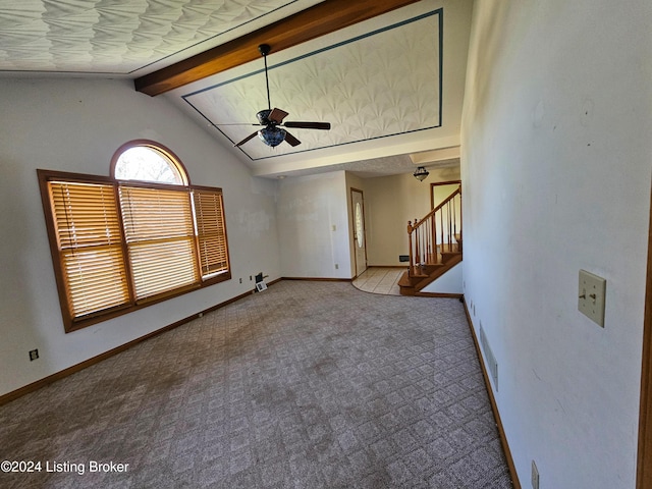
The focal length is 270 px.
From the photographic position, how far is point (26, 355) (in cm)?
259

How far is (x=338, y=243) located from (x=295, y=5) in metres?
4.34

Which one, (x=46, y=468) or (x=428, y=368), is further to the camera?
(x=428, y=368)

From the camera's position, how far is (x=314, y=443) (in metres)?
1.76

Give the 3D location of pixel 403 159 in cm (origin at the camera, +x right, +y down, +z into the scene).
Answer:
(148, -161, 506)

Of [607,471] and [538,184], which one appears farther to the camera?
[538,184]

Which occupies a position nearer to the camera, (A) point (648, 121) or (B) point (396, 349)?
(A) point (648, 121)

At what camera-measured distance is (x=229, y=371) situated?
2736 mm

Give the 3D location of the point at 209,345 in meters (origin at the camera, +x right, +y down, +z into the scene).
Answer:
(-1.47, 1.28, 3.36)

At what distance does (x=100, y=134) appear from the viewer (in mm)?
3211

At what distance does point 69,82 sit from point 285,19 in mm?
2499

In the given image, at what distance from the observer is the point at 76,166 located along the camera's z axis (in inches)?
118

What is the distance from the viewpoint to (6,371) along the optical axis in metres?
2.46

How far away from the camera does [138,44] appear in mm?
2525

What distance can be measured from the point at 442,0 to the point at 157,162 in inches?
158

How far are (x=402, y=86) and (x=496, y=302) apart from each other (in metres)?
2.92

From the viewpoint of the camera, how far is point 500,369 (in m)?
1.73

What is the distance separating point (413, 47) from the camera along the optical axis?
295 cm

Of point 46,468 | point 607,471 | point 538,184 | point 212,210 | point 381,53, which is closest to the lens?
point 607,471

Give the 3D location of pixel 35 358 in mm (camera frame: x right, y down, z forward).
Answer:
(-2871, 1121, 2635)

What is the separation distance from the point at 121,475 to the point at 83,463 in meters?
0.36

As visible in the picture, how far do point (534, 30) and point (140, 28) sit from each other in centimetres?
283

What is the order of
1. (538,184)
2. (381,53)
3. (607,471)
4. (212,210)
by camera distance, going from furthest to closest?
(212,210)
(381,53)
(538,184)
(607,471)
